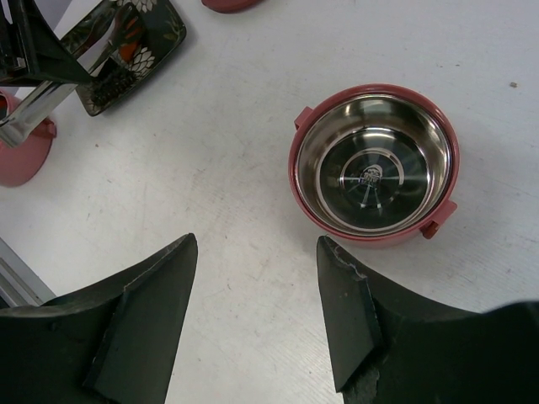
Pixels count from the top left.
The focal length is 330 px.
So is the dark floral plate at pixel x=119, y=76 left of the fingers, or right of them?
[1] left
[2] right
1
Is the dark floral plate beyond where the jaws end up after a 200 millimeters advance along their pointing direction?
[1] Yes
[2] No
1
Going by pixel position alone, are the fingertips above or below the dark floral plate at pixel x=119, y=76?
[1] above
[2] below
2
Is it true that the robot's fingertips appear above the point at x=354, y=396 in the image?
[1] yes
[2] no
1
